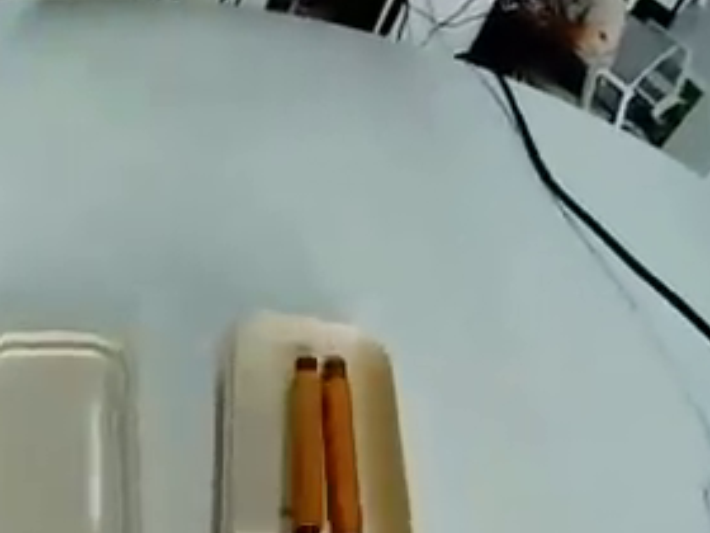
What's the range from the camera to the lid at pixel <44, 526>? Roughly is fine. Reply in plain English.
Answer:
The lid at pixel <44, 526> sits about 113 mm away.
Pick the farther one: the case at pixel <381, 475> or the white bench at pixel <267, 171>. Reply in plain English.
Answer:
The more distant is the white bench.
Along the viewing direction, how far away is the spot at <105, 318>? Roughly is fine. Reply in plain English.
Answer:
I'd say 168 mm.
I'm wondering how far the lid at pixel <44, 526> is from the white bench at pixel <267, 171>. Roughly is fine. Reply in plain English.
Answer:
Somewhere around 188 mm.
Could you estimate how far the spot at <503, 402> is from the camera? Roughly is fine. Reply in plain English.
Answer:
207 mm, roughly.
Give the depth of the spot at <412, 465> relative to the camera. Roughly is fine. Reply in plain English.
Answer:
Its depth is about 171 mm.
